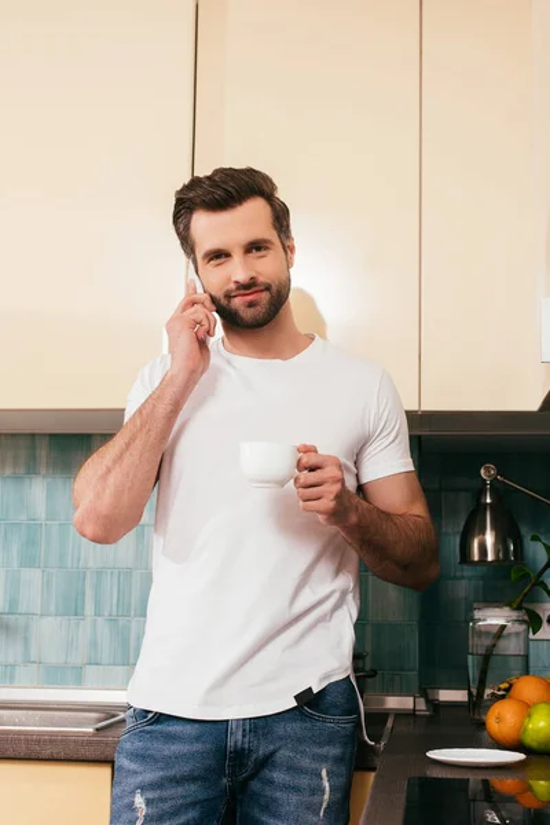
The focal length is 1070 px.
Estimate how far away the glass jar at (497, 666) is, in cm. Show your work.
Edges: (485, 606), (482, 721)
Actual span ≈ 22.6 cm
Apparent span = √((485 - 482)² + (721 - 606)²) = 115 px
Depth = focal length · actual span / apparent span = 1070 · 22.6 / 115 = 210.3 cm
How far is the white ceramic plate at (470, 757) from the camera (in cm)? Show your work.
Edges: (427, 757), (526, 757)
Actual span ≈ 13.8 cm
Apparent span = 526 - 427 = 99 px
Depth = focal length · actual span / apparent span = 1070 · 13.8 / 99 = 149.2 cm
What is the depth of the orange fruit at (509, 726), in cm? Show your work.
Edges: (511, 698), (499, 745)
Actual span ≈ 7.5 cm
Apparent span = √((511 - 499)² + (745 - 698)²) = 49 px
Depth = focal length · actual span / apparent span = 1070 · 7.5 / 49 = 163.8 cm
